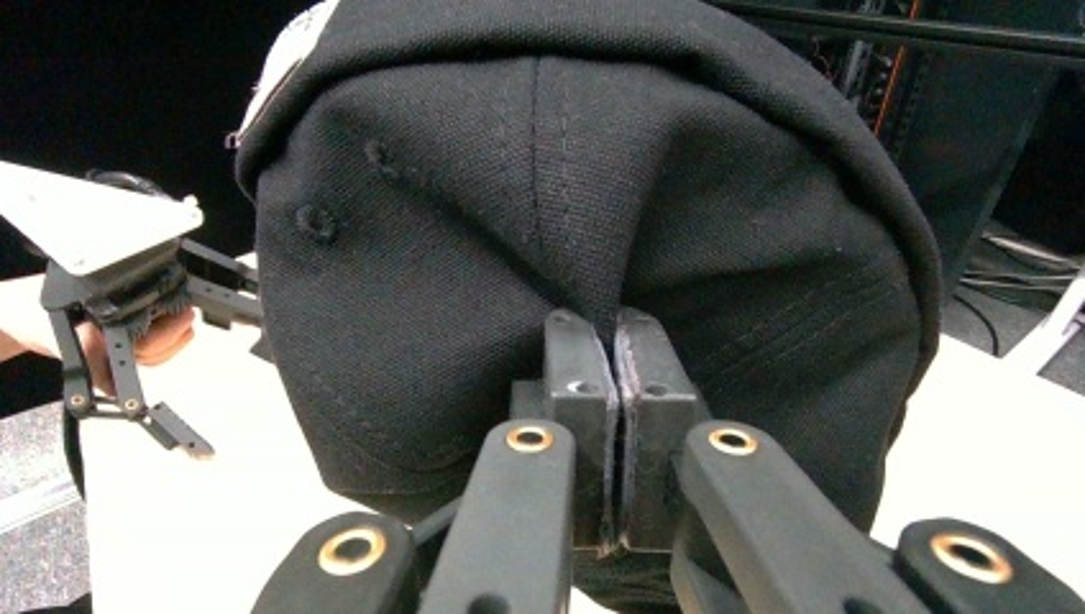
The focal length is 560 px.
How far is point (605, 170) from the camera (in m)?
0.090
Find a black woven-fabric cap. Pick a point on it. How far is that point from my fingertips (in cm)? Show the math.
Where the fingertips would meet: pixel (585, 349), depth ≈ 11.2 cm
Black woven-fabric cap: pixel (518, 159), depth ≈ 9.0 cm
Forward = object depth - fingertip depth = 9.0 - 11.2 = -2.2 cm
Right of the fingertips ≈ -1.3 cm
Down from the fingertips ≈ -3.2 cm
Total distance = sqrt(forward^2 + right^2 + down^2) = sqrt((-2.2)^2 + (-1.3)^2 + (-3.2)^2) = 4.1 cm
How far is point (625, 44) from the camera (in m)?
0.095
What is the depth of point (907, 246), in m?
0.114
